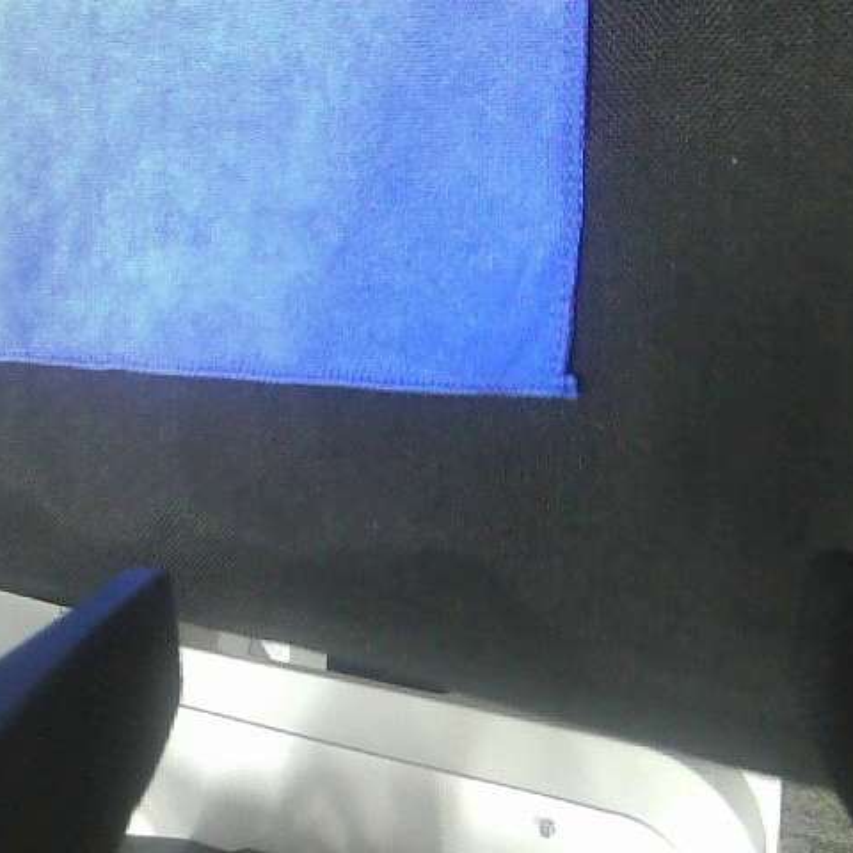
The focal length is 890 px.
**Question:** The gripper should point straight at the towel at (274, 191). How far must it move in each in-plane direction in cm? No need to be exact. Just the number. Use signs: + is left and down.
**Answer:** 6, -3

